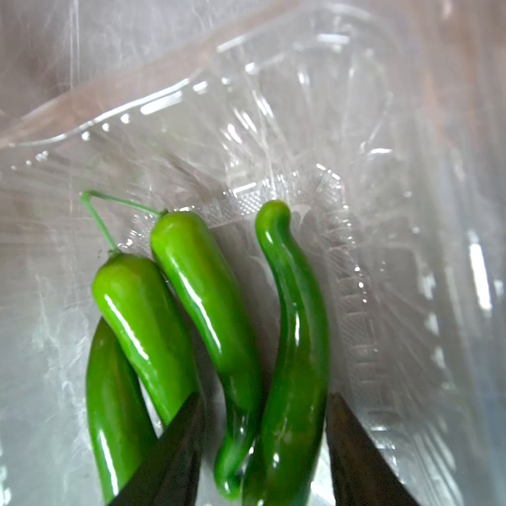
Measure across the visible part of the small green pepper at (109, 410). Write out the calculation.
Real size ≈ 1.9 cm
Opposite edges: (88, 415), (144, 402)
Size in the image = √((144 − 88)² + (415 − 402)²) = 57 px
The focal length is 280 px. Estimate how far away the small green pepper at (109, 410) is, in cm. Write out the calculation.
Depth = focal length × real size ÷ size in the image = 280 × 1.9 ÷ 57 = 9.3 cm
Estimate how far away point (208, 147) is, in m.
0.117
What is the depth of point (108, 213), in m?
0.132
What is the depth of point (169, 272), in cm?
9.9
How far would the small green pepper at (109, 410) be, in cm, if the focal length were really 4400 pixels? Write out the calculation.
Depth = focal length × real size ÷ size in the image = 4400 × 1.9 ÷ 57 = 146.7 cm
